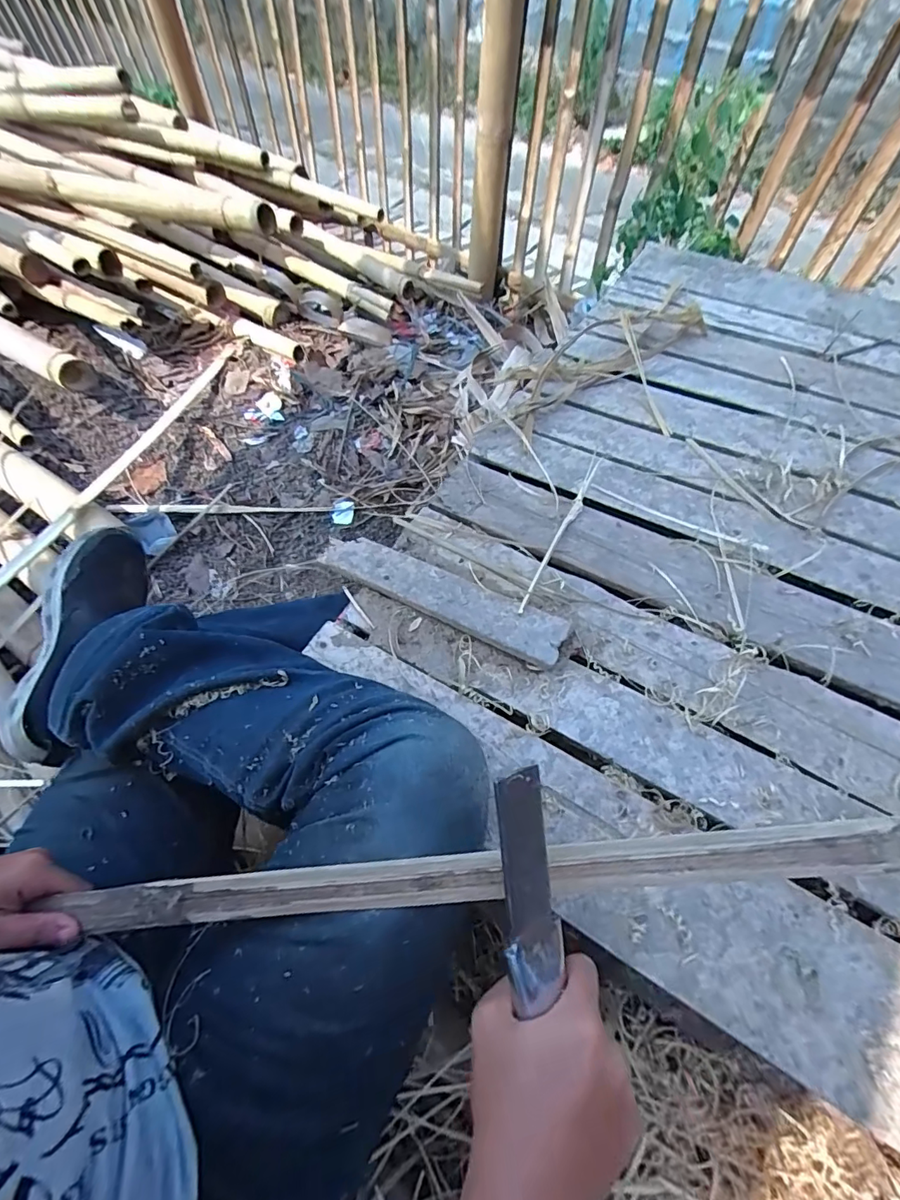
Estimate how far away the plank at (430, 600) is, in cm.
53.5
